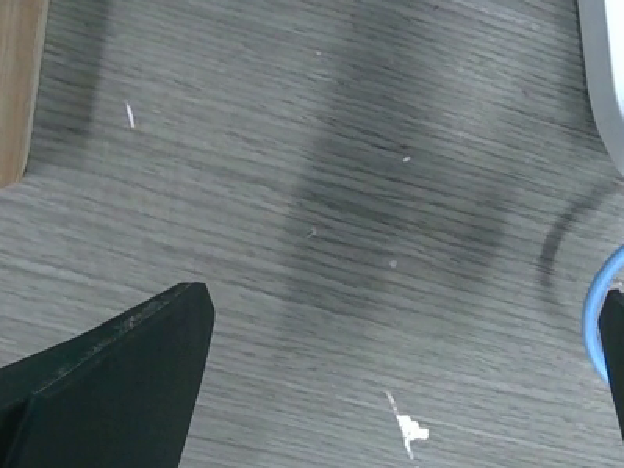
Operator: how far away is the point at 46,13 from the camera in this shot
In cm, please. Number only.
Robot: 18.6
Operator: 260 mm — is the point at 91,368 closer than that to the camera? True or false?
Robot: True
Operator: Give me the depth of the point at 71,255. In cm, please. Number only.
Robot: 20.3
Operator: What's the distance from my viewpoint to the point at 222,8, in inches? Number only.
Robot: 7.2
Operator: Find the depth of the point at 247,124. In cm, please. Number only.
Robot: 18.9
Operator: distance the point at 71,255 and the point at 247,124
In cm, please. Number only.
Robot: 6.4
